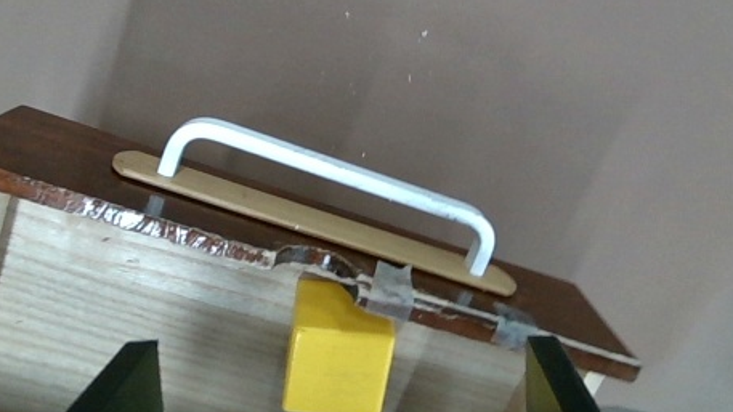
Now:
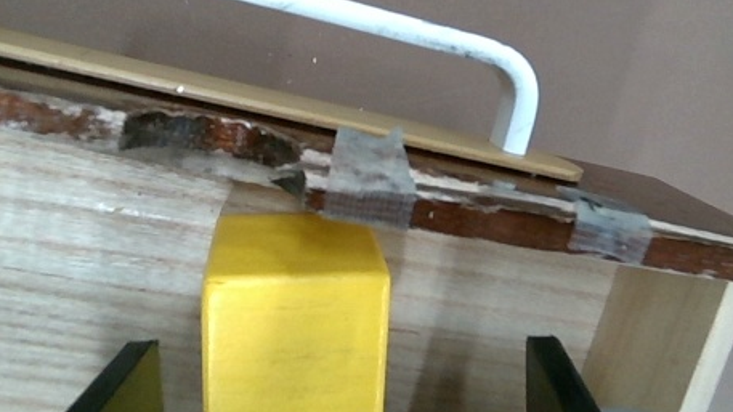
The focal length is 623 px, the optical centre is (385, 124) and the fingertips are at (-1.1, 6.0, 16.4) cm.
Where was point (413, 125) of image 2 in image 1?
[419, 248]
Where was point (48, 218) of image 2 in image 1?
[200, 269]
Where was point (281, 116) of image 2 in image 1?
[348, 246]
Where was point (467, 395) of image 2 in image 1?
[434, 404]
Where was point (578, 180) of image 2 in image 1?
[511, 295]
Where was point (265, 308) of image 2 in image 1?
[325, 346]
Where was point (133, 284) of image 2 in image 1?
[242, 311]
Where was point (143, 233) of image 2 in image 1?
[252, 283]
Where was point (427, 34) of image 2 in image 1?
[434, 206]
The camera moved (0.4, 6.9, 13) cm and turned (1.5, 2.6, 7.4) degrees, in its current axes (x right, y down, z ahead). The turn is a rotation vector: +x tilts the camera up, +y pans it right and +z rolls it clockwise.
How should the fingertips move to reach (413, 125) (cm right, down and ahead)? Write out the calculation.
Match in image 1: (419, 248)
Lens distortion: small
Without the rotation = (419, 248) rotated by (-1.5, -2.6, -7.4) degrees = (408, 261)
Shift in y = 261 - 125 = 136 px
Pixels from centre = 261 - 124 = 137 px
Depth = (focal length * move down - pixels from centre * move ahead) / shift = (623 * 6.9 - 137 * 13) / 136 = (4298.7 - 1781) / 136 = 2517.7 / 136 = 18.5 cm
Right of the camera = (x - centre x) * depth / focal length = (413 - 385) * 18.5 / 623 = 0.8 cm
Down from the camera = (y - centre y) * depth / focal length = (125 - 124) * 18.5 / 623 = 0.0 cm
From the fingertips = (right, down, depth) - fingertips = (0.8, 0.0, 18.5) - (-1.1, 6.0, 16.4) = (1.9, -6.0, 2.1) cm
Would closing now pinch that exact spot? no
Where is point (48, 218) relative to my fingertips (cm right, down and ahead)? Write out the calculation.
Match in image 1: (200, 269)
Lens distortion: small
Without the rotation = (200, 269) rotated by (-1.5, -2.6, -7.4) degrees = (189, 313)
Shift in x = 189 - 48 = 141 px
Pixels from centre = 189 - 385 = -196 px
Depth = (focal length * move right - pixels from centre * move ahead) / shift = (623 * 0.4 - (-196) * 13) / 141 = (249.2 - (-2548)) / 141 = 2797.2 / 141 = 19.8 cm
Right of the camera: about -10.8 cm
Down from the camera: about 3.1 cm
From the fingertips = (right, down, depth) - fingertips = (-10.8, 3.1, 19.8) - (-1.1, 6.0, 16.4) = (-9.7, -2.9, 3.4) cm
Would closing now pinch that exact spot? no
